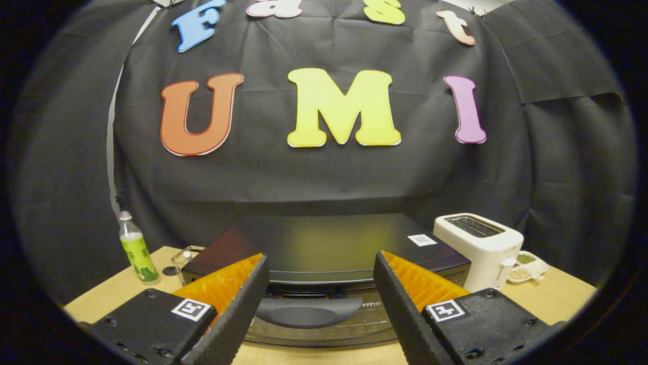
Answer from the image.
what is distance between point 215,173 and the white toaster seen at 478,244 Around 66.4 centimeters.
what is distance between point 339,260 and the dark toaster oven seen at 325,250 Around 3.4 centimeters.
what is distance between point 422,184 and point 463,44 Around 84.8 centimeters.
